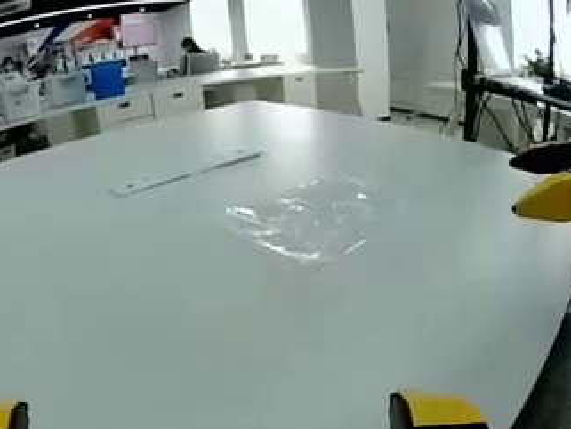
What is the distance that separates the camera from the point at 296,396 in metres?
0.228

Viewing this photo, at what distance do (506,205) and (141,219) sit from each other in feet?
1.766

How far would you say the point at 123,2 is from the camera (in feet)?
18.508

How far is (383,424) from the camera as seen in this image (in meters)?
0.205

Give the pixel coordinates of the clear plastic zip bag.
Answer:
(303,221)

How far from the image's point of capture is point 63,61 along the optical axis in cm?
465.7

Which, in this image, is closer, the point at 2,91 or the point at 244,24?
the point at 2,91

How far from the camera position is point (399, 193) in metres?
0.552

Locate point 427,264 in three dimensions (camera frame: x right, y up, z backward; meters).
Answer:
(0.151, -0.049, -0.375)

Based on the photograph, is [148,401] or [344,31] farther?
[344,31]

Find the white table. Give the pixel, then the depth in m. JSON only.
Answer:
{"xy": [70, 335], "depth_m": 0.269}

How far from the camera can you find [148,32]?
474.8 cm

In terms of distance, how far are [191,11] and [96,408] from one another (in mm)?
7627

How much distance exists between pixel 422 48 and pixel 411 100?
0.749 meters

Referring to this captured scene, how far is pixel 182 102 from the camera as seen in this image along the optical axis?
253.1 cm

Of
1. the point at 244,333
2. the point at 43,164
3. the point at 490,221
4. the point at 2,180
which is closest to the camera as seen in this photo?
the point at 244,333

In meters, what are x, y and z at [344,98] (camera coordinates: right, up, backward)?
(0.691, 1.281, -4.072)

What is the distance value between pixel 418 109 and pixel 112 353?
5274 mm

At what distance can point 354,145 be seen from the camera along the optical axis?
81.5cm
